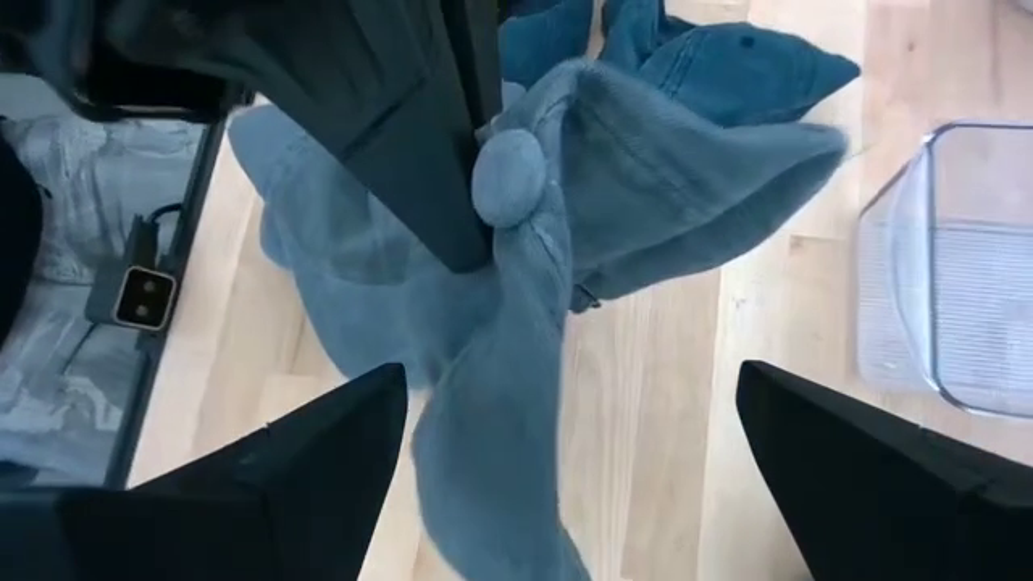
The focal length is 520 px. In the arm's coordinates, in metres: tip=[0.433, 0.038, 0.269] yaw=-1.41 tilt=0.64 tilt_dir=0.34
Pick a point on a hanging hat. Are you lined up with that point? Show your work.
Hanging hat: at (533, 276)
Going straight down, the gripper lands at: (582, 420)
Error right in the image ≈ -0.005 m
Error up in the image ≈ 0.017 m
Image right, in the arm's axes = (cos(yaw), sin(yaw)) = (cos(-1.41), sin(-1.41)) = (0.160, -0.987)
Image up, in the arm's axes = (-sin(yaw), cos(yaw)) = (0.987, 0.160)
Move = error right × image right + error up × image up = -0.005 × (0.160, -0.987) + 0.017 × (0.987, 0.160) = (0.016, 0.008) m
Goal = tip + move = (0.433, 0.038) + (0.016, 0.008) = (0.449, 0.046) m
Length of the move = √(0.016² + 0.008²) = 0.018 m
Lined up (within 0.02 m)? 0.018 < 0.02, so yes
